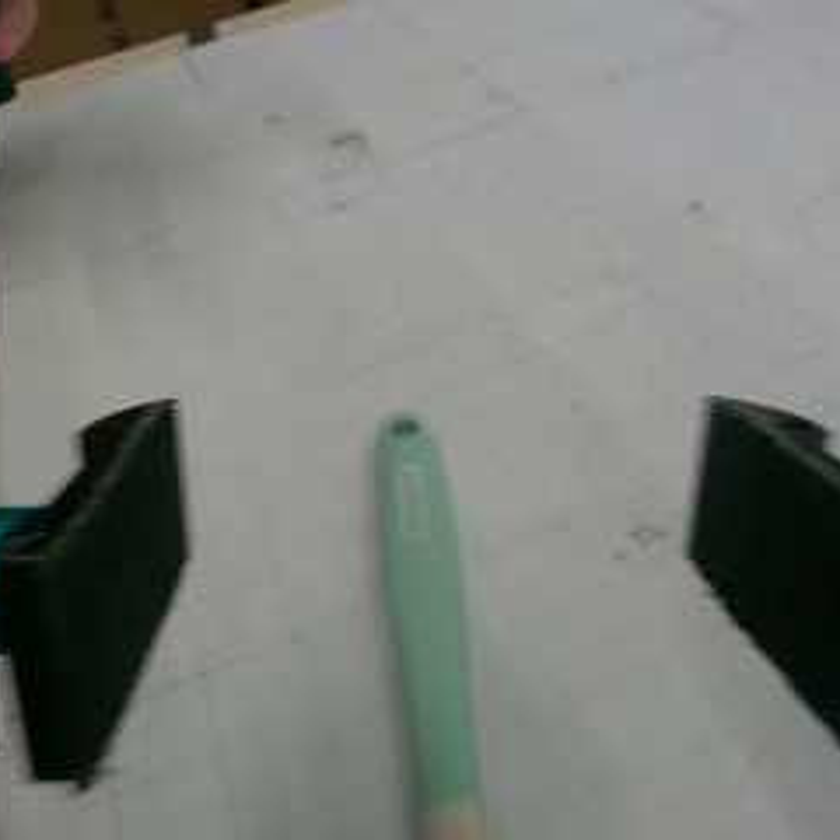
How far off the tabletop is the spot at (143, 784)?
About 0.0 cm.
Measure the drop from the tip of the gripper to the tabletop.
About 7.6 cm.
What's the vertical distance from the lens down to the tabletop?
About 16.1 cm.
